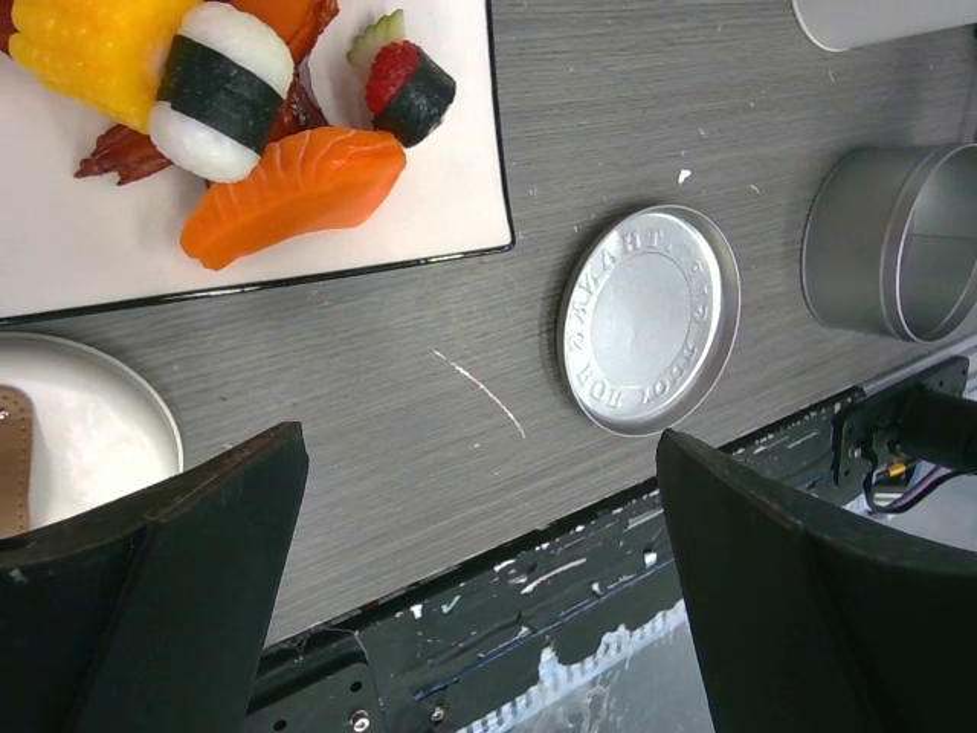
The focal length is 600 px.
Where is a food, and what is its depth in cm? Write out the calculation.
Position in the image: (321, 179)
Opposite edges: (185, 224), (404, 155)
Apparent size = √((404 − 185)² + (224 − 155)²) = 230 px
Actual size ≈ 7.9 cm
Depth = focal length × actual size / apparent size = 600 × 7.9 / 230 = 20.6 cm
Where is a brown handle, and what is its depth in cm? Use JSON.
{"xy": [16, 403], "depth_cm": 19.8}
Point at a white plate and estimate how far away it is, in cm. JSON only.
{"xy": [107, 434], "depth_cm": 21.6}
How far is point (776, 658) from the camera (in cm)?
8.8
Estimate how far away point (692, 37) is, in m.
0.330
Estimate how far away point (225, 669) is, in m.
0.102
